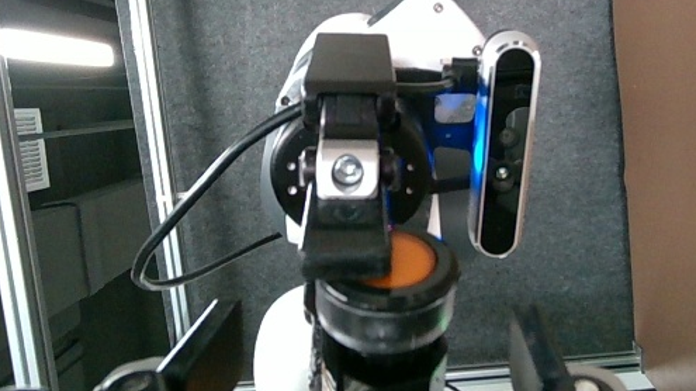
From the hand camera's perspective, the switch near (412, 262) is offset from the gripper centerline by 24 mm up.
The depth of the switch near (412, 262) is 149 mm.
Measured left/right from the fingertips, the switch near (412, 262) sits 10 mm to the right.
